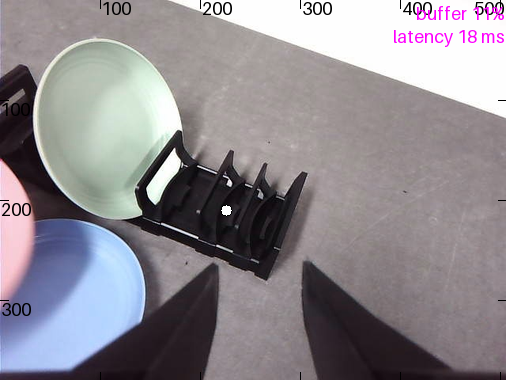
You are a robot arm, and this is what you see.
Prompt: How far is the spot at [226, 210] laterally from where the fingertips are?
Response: 43 millimetres left

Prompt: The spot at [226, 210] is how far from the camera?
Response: 466 millimetres

